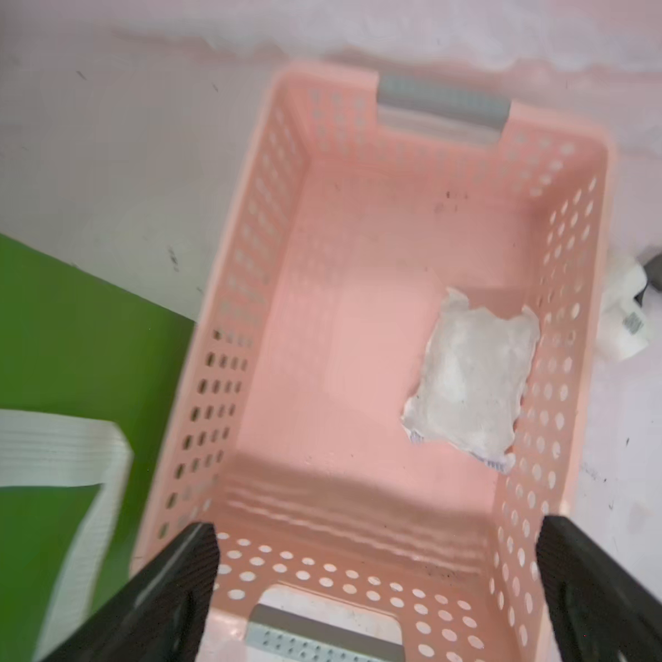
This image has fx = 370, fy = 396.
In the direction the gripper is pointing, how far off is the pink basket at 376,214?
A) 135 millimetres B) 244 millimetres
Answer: B) 244 millimetres
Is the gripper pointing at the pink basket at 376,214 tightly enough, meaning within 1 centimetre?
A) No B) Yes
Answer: A) No
